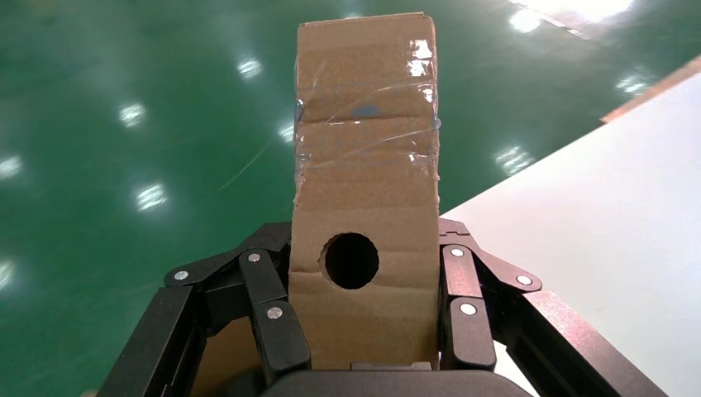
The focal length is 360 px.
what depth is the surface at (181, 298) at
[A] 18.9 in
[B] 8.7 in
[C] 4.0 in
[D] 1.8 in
[C] 4.0 in

